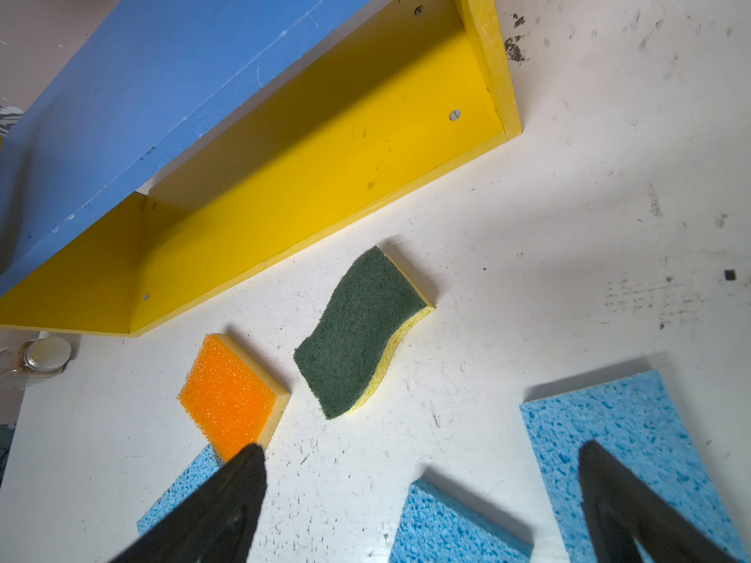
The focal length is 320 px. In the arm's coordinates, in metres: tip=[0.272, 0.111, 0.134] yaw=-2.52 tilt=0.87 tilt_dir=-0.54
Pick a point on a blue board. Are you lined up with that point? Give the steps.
Blue board: pixel (174, 61)
Going straight down, the gripper lands at: (502, 417)
Gap right in the picture ≈ -0.151 m
Gap up in the picture ≈ 0.195 m
Picture right, in the arm's axes = (cos(yaw), sin(yaw)) = (cos(-2.52), sin(-2.52)) = (-0.813, -0.582)
Picture up, in the arm's axes = (-sin(yaw), cos(yaw)) = (0.582, -0.813)
Move = gap right · picture right + gap up · picture up = -0.151 · (-0.813, -0.582) + 0.195 · (0.582, -0.813) = (0.236, -0.071) m
Goal = tip + move = (0.272, 0.111) + (0.236, -0.071) = (0.508, 0.040) m
Length of the move = √(0.236² + (-0.071)²) = 0.246 m
Lined up (within 0.02 m)? 0.246 ≥ 0.02, so no
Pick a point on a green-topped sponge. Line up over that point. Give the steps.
Green-topped sponge: pixel (374, 308)
Going straight down, the gripper lands at: (502, 417)
Gap right in the picture ≈ -0.083 m
Gap up in the picture ≈ 0.071 m
Picture right, in the arm's axes = (cos(yaw), sin(yaw)) = (cos(-2.52), sin(-2.52)) = (-0.813, -0.582)
Picture up, in the arm's axes = (-sin(yaw), cos(yaw)) = (0.582, -0.813)
Move = gap right · picture right + gap up · picture up = -0.083 · (-0.813, -0.582) + 0.071 · (0.582, -0.813) = (0.109, -0.009) m
Goal = tip + move = (0.272, 0.111) + (0.109, -0.009) = (0.381, 0.102) m
Length of the move = √(0.109² + (-0.009)²) = 0.109 m
Already lined up (within 0.02 m)? 0.109 ≥ 0.02, so no
